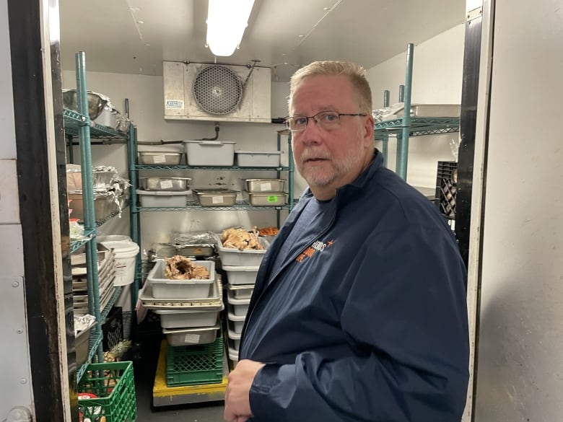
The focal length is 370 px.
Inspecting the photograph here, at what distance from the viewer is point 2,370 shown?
74 centimetres

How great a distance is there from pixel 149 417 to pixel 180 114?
2.09m

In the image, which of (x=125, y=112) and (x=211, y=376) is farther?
(x=125, y=112)

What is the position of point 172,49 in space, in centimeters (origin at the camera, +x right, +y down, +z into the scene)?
(-74, -109, 249)

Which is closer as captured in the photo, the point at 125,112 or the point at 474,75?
the point at 474,75

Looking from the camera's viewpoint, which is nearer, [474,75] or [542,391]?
[542,391]

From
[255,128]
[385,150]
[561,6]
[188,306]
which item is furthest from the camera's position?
[255,128]

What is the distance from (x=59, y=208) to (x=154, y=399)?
2.14 metres

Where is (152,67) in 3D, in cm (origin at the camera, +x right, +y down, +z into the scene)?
(-104, -116, 299)

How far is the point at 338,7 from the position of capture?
1820 mm

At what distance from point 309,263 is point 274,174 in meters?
2.78

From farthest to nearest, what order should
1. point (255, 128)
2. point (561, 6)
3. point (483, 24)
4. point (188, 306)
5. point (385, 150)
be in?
point (255, 128)
point (385, 150)
point (188, 306)
point (483, 24)
point (561, 6)

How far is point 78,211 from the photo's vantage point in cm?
190

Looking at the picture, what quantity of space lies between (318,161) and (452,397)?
0.60 meters

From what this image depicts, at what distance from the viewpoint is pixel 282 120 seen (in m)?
3.32

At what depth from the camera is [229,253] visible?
270 centimetres

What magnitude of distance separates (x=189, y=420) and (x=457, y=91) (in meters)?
2.60

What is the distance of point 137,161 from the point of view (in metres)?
3.15

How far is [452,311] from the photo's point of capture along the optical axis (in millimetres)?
665

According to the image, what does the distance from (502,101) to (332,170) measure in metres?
0.40

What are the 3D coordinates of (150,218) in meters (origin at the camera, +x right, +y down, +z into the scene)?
(-1.19, 0.07, 3.36)

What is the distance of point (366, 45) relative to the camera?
2.42 m

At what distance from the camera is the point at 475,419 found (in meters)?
0.89
